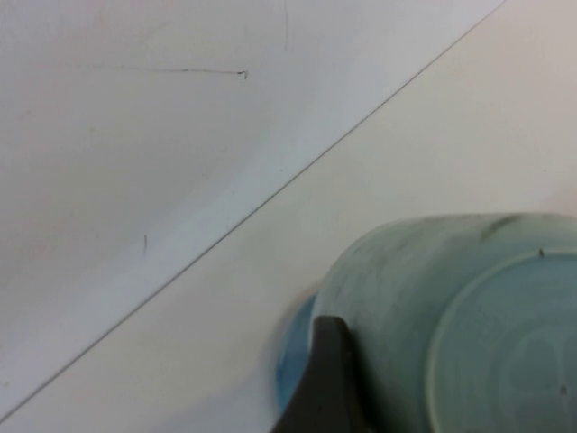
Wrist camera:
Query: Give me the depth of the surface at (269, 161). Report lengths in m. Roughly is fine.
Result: I'd say 0.52m.
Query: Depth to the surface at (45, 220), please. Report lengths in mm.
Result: 362mm, roughly.
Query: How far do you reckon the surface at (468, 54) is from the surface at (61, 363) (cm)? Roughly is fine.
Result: The distance is about 54cm.
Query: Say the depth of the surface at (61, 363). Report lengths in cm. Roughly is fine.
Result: 50cm.
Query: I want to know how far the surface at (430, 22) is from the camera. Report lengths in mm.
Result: Roughly 549mm from the viewpoint.
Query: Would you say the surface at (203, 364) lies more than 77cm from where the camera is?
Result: no
